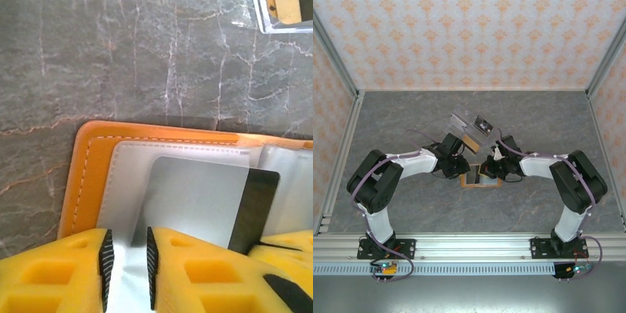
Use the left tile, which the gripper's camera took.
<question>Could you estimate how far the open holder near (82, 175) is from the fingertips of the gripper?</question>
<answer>around 3 cm</answer>
